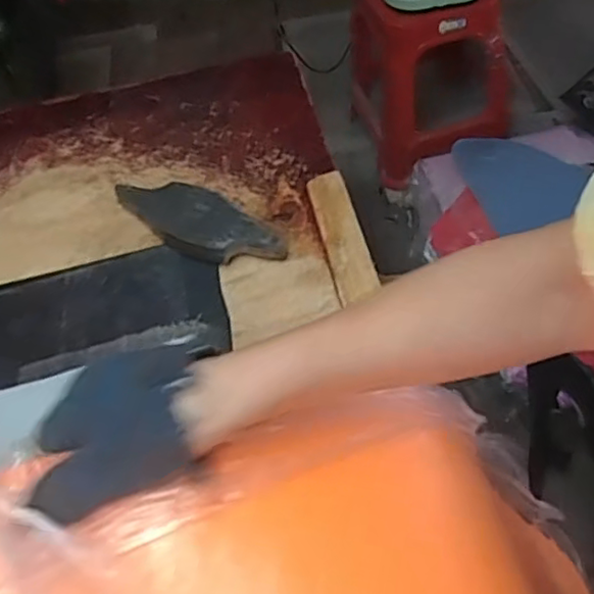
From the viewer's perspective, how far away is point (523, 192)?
139.3cm

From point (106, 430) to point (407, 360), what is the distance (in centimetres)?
16.0

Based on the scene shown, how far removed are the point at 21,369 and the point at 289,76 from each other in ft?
1.271

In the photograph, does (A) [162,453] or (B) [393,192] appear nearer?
(A) [162,453]

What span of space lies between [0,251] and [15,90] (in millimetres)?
342

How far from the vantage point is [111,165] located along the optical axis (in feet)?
2.171

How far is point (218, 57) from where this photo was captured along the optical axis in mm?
2124

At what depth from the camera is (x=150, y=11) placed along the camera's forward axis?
201.4 centimetres

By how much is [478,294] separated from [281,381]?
11.5 centimetres

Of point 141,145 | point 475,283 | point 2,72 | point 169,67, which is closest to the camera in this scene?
point 475,283

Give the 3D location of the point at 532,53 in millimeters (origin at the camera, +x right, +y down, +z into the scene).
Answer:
(723, -744, 1755)

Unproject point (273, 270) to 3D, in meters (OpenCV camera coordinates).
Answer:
(-0.017, -0.027, 0.567)

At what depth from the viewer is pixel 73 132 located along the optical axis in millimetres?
695

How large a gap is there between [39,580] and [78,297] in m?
0.274

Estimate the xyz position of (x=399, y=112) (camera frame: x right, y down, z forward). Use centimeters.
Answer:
(25.7, -46.2, 150.9)

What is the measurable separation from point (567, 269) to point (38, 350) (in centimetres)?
41.3

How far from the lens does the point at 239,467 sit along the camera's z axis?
0.381m

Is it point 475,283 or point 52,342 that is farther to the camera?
point 52,342

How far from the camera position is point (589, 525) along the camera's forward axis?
118.2cm

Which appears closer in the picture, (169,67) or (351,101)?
(351,101)

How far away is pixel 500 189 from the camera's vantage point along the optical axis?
140.7 cm

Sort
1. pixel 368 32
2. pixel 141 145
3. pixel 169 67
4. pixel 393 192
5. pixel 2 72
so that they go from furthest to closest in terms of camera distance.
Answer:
pixel 169 67
pixel 393 192
pixel 368 32
pixel 2 72
pixel 141 145

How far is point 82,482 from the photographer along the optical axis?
364mm
